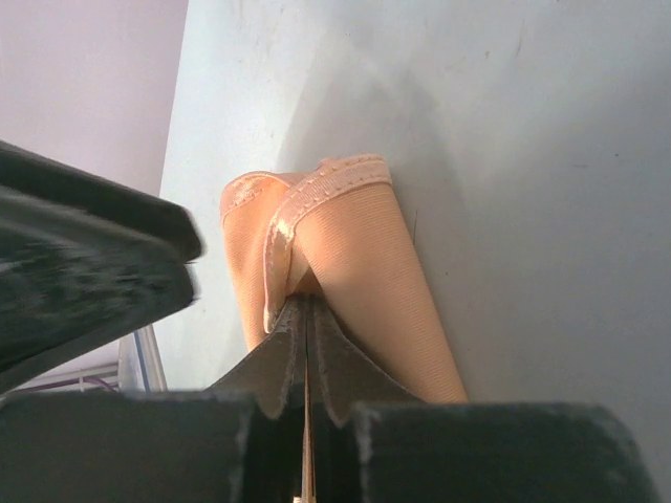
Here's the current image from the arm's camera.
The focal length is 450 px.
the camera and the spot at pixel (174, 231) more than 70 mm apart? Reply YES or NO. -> YES
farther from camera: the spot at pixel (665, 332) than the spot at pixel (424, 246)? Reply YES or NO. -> NO
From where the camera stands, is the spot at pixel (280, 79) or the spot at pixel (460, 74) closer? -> the spot at pixel (460, 74)
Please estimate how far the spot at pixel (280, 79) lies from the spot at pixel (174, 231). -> roughly 97 mm
